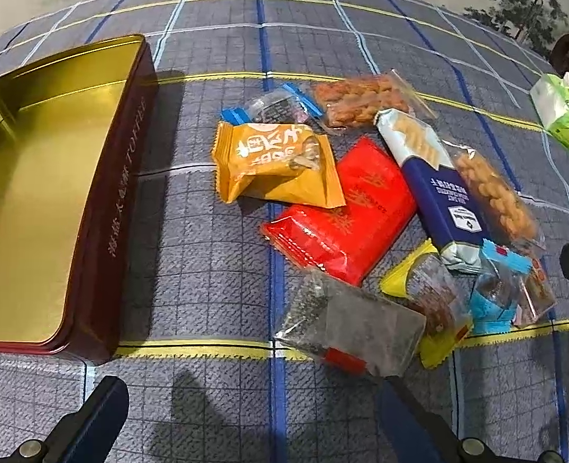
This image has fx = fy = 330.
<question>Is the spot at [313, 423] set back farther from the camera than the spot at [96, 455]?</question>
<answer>yes</answer>
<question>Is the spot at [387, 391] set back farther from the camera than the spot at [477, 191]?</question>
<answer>no</answer>
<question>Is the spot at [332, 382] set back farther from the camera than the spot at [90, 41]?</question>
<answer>no</answer>
